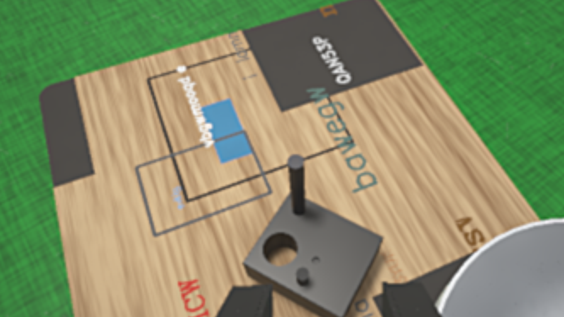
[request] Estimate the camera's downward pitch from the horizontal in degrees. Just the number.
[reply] 58
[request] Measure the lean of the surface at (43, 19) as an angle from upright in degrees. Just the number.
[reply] 90
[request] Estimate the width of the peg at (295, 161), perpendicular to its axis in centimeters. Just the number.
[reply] 1
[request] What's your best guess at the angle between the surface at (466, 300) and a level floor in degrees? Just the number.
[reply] 75
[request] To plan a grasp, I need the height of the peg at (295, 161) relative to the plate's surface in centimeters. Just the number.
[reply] 7
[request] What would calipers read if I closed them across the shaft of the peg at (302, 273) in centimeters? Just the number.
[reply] 1
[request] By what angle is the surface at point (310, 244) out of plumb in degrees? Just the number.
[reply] 90
